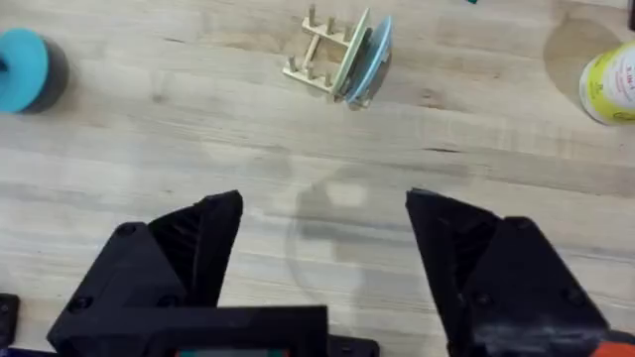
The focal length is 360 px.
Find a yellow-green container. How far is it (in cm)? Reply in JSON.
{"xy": [610, 84], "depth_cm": 46.3}
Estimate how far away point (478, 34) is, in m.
0.52
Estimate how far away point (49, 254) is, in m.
0.50
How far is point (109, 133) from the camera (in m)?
0.50
